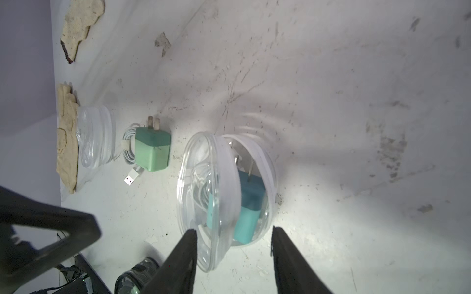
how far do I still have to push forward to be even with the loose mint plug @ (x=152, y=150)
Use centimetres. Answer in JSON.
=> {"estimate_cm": 11.0}
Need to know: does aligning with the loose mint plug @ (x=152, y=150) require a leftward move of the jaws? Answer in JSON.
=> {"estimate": true}
